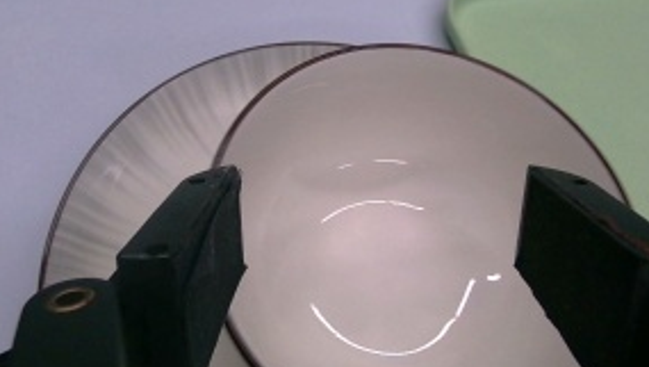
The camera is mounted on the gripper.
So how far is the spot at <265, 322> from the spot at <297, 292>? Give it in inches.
0.6in.
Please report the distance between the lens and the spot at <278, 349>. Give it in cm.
16.4cm.
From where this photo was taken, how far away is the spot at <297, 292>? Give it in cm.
17.9cm.
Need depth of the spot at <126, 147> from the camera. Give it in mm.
178mm.
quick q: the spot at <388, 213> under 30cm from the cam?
Yes.
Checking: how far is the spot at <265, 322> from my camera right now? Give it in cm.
16.9cm.
